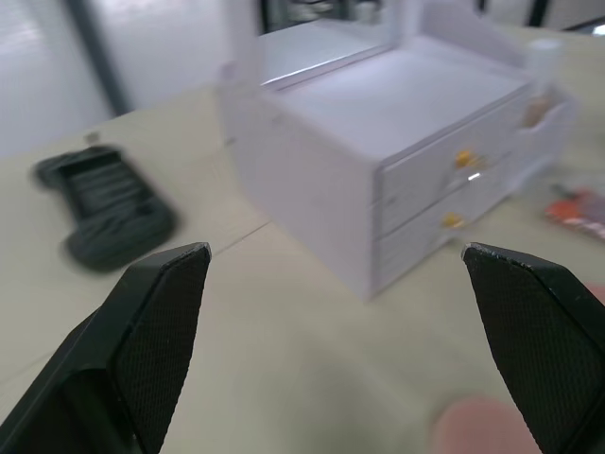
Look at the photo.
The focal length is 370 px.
point (335, 249) distance from lens:
27.6cm
distant one of point (76, 191), point (436, 50):
point (76, 191)
range to point (399, 191):
21.9cm
closest to lens, point (91, 42) or point (329, 136):
point (329, 136)
